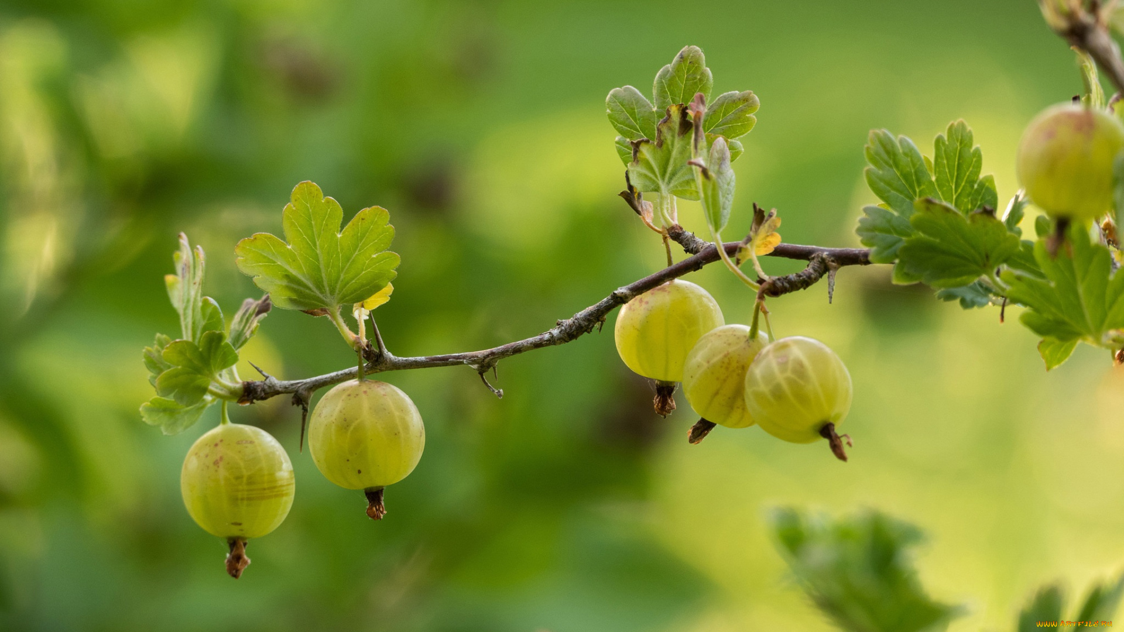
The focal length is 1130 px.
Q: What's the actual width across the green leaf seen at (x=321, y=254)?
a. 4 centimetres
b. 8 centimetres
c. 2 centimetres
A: c
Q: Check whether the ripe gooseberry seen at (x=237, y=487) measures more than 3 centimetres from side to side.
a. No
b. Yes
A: a
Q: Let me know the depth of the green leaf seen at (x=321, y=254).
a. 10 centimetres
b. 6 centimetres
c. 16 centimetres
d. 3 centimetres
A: c
